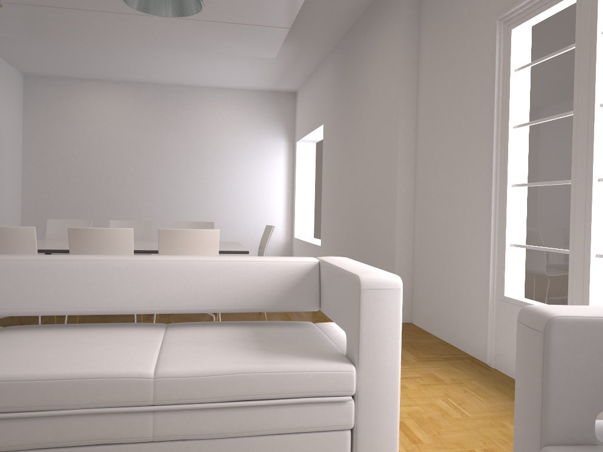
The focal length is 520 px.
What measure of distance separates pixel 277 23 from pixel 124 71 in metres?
4.24

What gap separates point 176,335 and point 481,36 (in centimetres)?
317

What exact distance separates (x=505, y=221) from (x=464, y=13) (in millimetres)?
1790

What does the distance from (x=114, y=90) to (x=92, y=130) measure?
890 millimetres

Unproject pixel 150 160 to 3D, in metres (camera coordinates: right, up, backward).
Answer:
(-2.96, 1.06, -10.23)

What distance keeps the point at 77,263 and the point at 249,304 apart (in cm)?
82

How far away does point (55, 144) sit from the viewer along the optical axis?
9899 millimetres

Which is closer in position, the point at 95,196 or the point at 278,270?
the point at 278,270

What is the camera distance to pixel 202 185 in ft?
34.2

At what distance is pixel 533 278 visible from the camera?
11.1 feet

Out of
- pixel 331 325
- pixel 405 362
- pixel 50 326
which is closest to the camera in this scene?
pixel 50 326

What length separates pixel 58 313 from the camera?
237cm

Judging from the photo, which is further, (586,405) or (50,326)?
(50,326)

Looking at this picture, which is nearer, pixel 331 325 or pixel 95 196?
pixel 331 325

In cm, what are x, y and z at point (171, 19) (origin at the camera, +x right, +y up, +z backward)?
(-155, 233, -622)

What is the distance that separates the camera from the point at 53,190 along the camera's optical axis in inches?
390

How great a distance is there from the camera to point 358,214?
20.8 ft

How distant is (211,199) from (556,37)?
26.4 ft

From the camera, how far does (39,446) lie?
5.86 ft

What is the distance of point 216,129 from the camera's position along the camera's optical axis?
34.3 feet

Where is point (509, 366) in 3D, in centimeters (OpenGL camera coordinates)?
(141, -103, -354)

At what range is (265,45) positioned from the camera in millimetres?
7125

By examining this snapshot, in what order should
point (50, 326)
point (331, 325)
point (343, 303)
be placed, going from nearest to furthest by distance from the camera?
point (343, 303) → point (50, 326) → point (331, 325)
